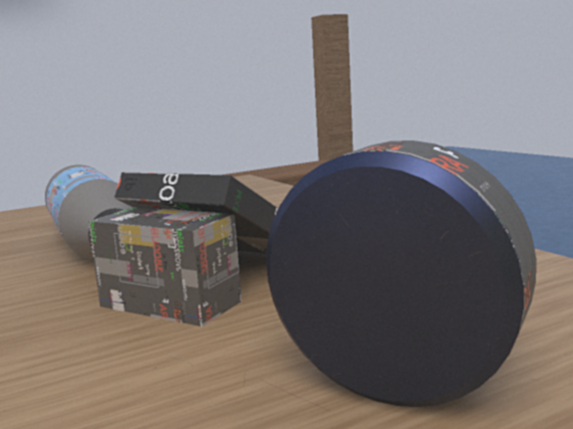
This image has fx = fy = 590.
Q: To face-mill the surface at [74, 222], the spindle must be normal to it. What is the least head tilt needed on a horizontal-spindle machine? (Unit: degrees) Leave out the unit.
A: 15
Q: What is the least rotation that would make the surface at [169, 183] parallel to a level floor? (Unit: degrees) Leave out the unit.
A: 59
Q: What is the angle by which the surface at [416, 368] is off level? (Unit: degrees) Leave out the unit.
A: 90
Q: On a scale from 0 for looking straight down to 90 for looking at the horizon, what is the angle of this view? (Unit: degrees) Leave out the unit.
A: 77
